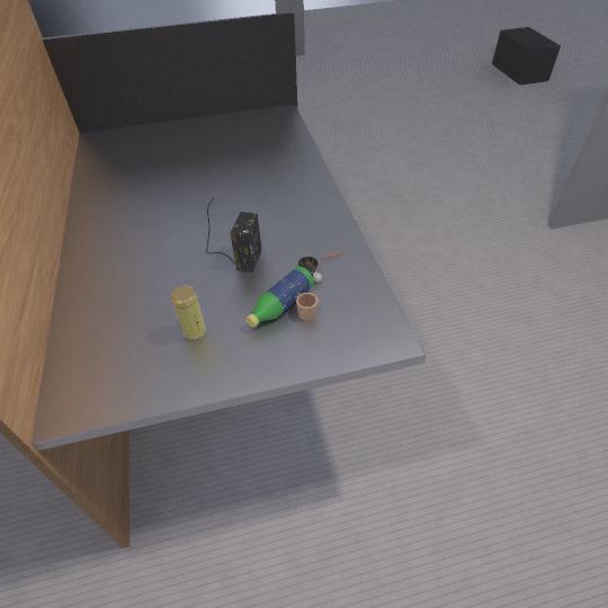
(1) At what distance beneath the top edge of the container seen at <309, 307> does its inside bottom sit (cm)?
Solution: 4.4 centimeters
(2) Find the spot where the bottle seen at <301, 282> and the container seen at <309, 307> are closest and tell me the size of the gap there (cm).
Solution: 0.9 centimeters
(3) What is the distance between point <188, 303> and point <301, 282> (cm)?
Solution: 28.1 centimeters
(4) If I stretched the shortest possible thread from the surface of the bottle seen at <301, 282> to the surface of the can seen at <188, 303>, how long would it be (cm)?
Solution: 9.9 centimeters
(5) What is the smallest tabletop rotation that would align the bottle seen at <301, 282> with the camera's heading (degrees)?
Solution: 42°
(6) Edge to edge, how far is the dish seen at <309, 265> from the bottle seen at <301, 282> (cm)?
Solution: 3.3 centimeters
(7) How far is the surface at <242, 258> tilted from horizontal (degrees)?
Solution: 90°
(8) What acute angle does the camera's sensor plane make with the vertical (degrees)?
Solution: 48°
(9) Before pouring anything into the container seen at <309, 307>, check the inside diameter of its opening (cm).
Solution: 4.3 centimeters
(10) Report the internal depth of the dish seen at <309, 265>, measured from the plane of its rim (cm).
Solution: 1.4 centimeters
